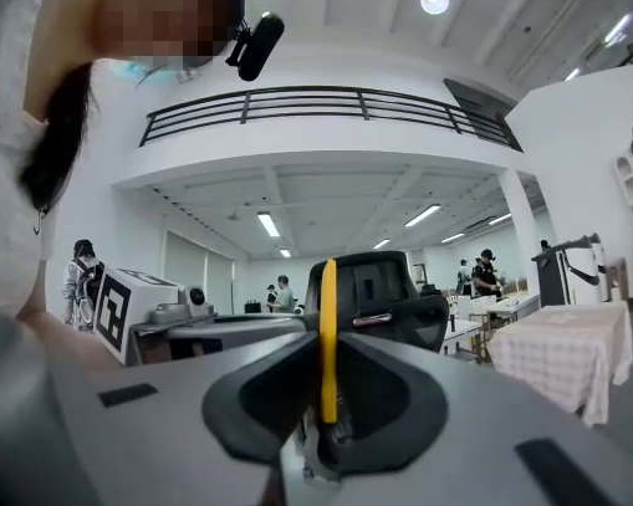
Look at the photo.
depth of pixel x=425, y=302
[meters] Return JSON.
Answer:
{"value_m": 0.44}
distance from camera to the yellow knife near x=327, y=326 (meters)? Return JSON.
Answer:
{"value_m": 0.10}
Of pixel x=341, y=178 and pixel x=376, y=211, which lies nearer to the camera? Return JSON.
Answer:
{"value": "pixel x=341, y=178"}
Please determine how far apart pixel x=341, y=178 and the yellow knife near x=327, y=326 are. [meters] Return JSON.
Answer:
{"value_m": 2.78}
What's the distance to pixel x=473, y=204 from the camera position (meters)? Return JSON.
Answer:
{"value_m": 3.31}
Tell me if pixel x=358, y=112 is beyond 0.9 m from the camera. Return JSON.
Answer:
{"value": true}
